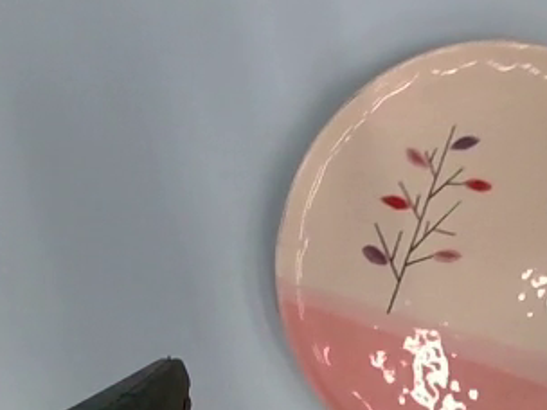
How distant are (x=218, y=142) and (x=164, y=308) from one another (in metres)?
0.079

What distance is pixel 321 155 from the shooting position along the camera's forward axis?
32.3 centimetres

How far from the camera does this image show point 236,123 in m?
0.333

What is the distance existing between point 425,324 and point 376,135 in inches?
3.56

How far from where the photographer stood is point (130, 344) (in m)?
0.330

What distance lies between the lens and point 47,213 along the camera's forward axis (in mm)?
334

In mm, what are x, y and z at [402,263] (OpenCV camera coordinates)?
(60, 27, 323)

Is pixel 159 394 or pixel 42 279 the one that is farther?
pixel 42 279

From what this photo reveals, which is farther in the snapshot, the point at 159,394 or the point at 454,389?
the point at 454,389

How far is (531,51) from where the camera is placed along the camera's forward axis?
0.323 metres

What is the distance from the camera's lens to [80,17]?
338 millimetres

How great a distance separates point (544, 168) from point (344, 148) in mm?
95

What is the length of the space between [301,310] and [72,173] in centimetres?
11.8

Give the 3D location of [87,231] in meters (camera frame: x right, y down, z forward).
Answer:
(-0.082, 0.013, 0.333)

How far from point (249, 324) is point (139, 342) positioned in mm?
50

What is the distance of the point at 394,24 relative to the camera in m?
0.333

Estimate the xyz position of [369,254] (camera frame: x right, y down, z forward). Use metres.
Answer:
(0.044, 0.023, 0.323)

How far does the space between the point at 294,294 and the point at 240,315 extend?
0.027 meters

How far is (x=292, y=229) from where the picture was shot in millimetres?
322

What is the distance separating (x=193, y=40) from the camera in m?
0.336
